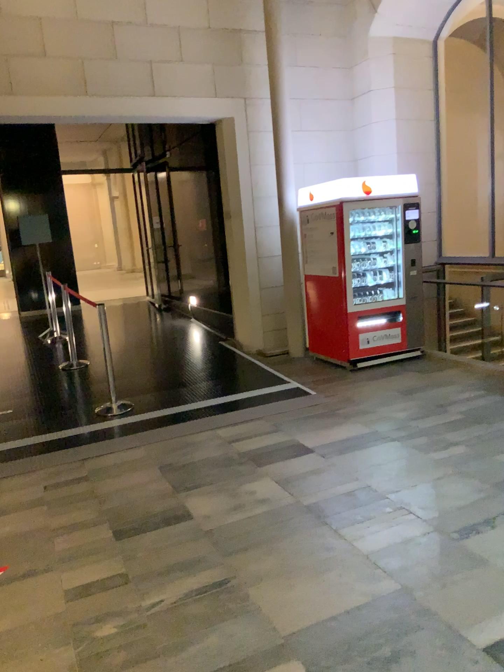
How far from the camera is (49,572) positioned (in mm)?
2766

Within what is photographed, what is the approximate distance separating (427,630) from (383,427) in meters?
2.22

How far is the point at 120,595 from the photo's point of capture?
8.32ft

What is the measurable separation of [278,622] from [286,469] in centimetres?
148

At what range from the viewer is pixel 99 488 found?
3.67m

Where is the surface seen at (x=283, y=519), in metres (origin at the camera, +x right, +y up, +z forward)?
(0.18, -1.06, 3.09)

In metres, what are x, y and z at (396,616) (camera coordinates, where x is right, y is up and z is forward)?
(0.59, -1.16, 2.25)

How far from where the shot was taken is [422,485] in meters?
3.32

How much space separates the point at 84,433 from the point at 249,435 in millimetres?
1452

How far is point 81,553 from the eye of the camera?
114 inches

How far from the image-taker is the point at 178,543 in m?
2.94

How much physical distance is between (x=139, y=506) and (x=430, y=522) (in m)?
1.68

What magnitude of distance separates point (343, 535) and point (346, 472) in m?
0.76

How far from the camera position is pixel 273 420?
4742 mm

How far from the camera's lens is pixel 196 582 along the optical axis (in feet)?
8.50

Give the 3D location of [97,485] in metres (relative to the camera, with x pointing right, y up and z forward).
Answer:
(-1.02, -1.04, 3.71)

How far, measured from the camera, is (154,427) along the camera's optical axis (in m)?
4.80
